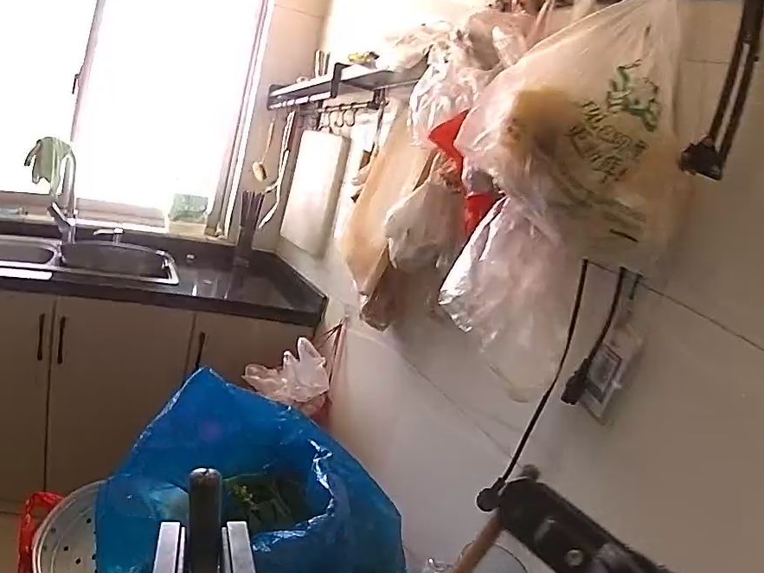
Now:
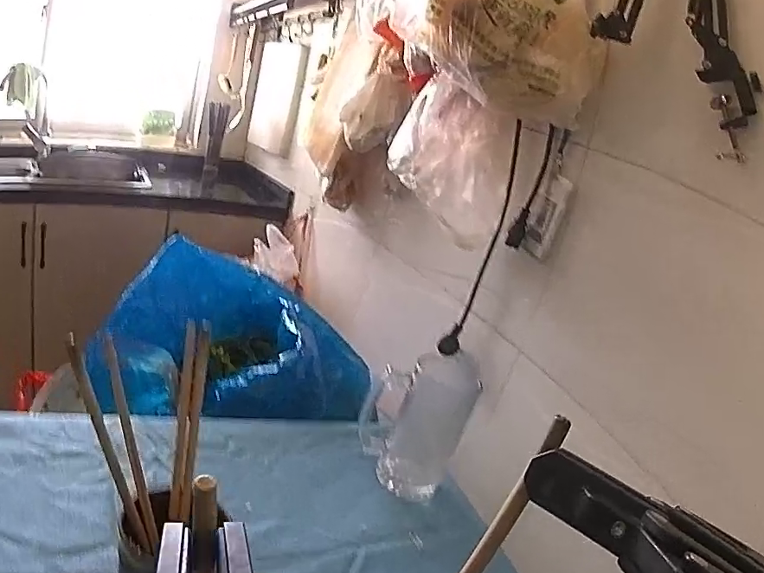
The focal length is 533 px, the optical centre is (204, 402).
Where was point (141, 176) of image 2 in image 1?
[168, 269]
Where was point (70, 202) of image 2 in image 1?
[92, 297]
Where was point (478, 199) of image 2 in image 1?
[535, 345]
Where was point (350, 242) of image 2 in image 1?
[386, 362]
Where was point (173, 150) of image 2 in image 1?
[203, 238]
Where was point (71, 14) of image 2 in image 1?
[104, 87]
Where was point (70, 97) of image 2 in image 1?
[99, 175]
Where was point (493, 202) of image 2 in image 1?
[551, 350]
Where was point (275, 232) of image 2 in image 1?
[307, 345]
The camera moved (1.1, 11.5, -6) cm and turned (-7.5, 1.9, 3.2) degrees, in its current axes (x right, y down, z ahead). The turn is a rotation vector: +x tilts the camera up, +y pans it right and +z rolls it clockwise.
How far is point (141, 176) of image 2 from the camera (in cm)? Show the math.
In image 1: (168, 269)
Lens distortion: too large to triangulate
Depth ≈ 152.3 cm
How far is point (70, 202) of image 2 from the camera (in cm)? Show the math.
In image 1: (92, 297)
Lens distortion: too large to triangulate
Depth ≈ 132.4 cm
